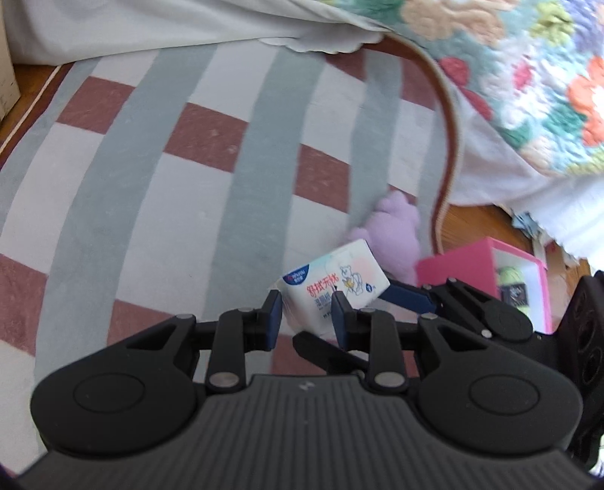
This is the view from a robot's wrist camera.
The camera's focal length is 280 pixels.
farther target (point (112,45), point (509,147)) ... Point (509,147)
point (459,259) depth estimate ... 27.9 centimetres
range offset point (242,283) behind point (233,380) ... 16.9 centimetres
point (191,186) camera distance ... 23.3 centimetres
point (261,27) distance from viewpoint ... 26.9 centimetres
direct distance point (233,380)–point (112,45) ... 34.1 centimetres
